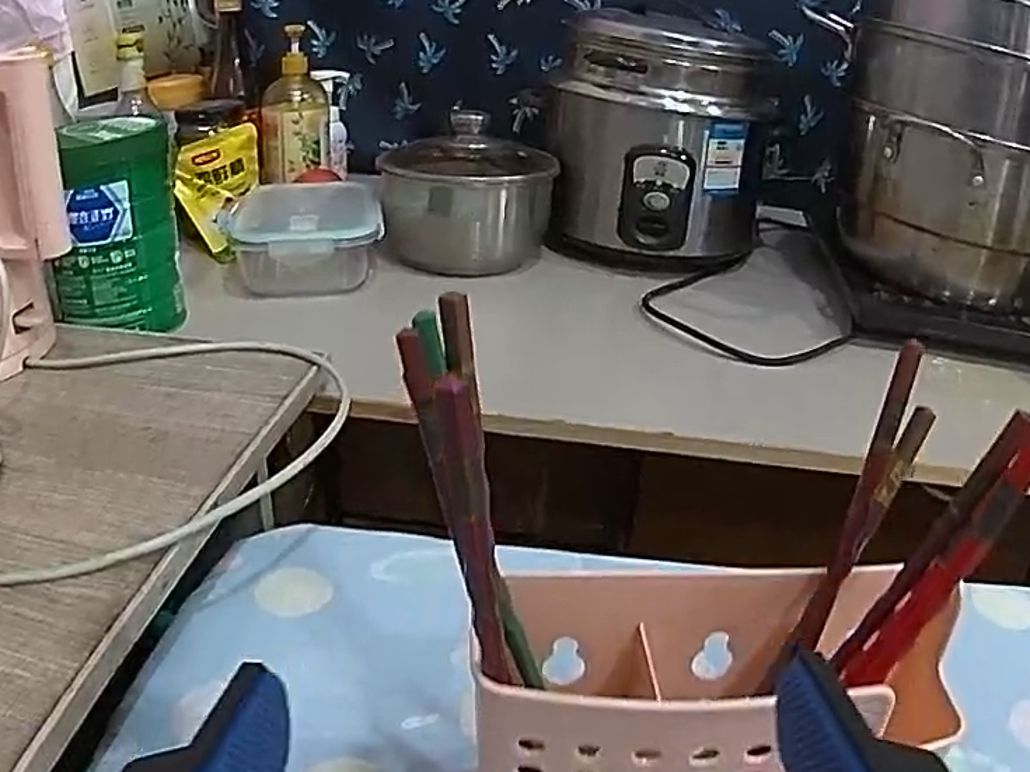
[request] Range to the rice cooker (cm)?
[reply] 79.4 centimeters
[request] Wider than 10 centimeters? I mean the rice cooker. (Y/N)
[reply] Y
[request] At what distance from the camera does the steel steamer pot at [980, 76] appear (cm)?
[reply] 64.3 centimeters
